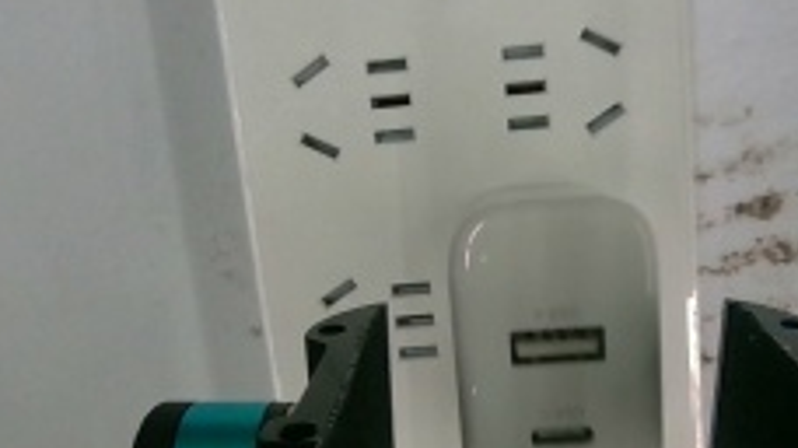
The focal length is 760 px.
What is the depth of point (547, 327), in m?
0.144
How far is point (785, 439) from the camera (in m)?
0.087
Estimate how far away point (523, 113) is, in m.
0.142
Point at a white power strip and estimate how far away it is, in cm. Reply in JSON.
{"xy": [456, 50], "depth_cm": 14.0}
